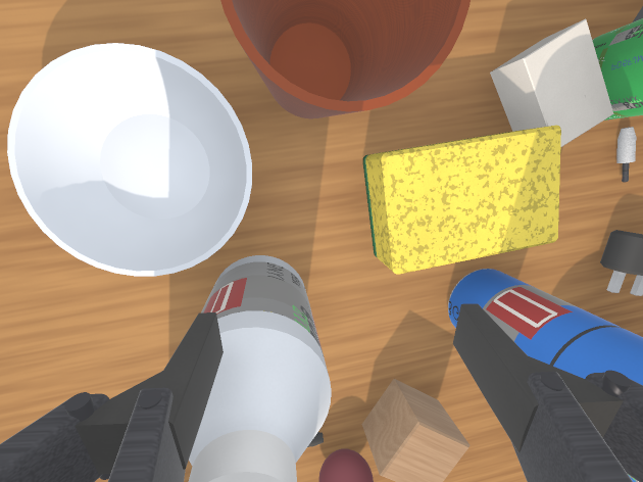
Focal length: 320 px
depth to the ball seen at x=345, y=469 (millimeters): 225
the sponge seen at x=463, y=198 camera range (millimeters): 179
farther from lens, the cup seen at x=345, y=46 or the bottle seen at x=261, y=378: cup
farther target (the block seen at x=555, y=85, the can seen at x=552, y=327): block
estimated depth of the cube seen at x=412, y=437 (millimeters): 204
depth diff the spot at pixel x=550, y=271 - the spot at pixel x=406, y=447 (millimeters): 39
